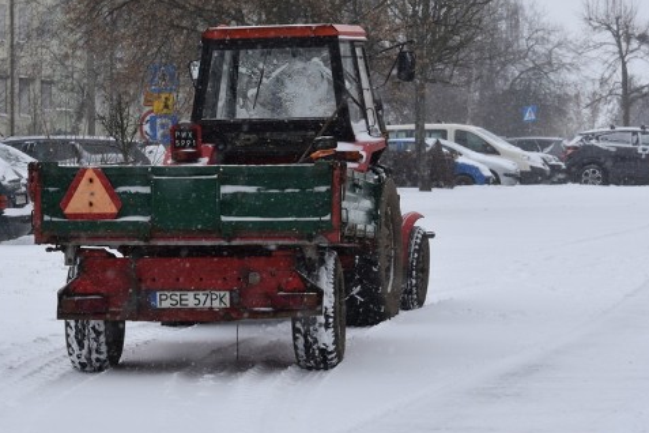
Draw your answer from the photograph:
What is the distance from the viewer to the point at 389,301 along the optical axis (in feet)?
41.8

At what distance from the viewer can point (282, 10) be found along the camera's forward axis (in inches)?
1100

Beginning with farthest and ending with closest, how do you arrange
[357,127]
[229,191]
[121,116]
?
[121,116]
[357,127]
[229,191]

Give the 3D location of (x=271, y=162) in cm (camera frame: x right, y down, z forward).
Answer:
(-40, -40, 1286)

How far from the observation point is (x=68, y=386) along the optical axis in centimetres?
1017

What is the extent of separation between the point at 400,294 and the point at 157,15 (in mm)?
15622

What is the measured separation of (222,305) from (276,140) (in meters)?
2.53

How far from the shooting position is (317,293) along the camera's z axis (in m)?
10.5

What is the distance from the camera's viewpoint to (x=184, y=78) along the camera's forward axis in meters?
29.1

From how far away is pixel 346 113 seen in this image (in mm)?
12708

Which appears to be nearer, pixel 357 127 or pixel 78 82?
pixel 357 127

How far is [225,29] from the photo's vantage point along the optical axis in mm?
12947

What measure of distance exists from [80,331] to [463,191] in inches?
1160

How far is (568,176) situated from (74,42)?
18.3 m

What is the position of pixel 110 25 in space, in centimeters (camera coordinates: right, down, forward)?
(-371, -333, 2972)

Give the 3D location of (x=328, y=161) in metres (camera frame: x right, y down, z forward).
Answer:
(0.02, -0.33, 10.30)

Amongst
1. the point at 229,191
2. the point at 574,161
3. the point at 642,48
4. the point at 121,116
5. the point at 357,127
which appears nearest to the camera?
the point at 229,191

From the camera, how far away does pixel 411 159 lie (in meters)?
42.3

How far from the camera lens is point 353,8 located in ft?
102

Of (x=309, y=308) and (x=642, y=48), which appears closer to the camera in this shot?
(x=309, y=308)

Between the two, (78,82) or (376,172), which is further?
(78,82)

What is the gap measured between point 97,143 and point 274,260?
60.4ft

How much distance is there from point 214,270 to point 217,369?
0.76m
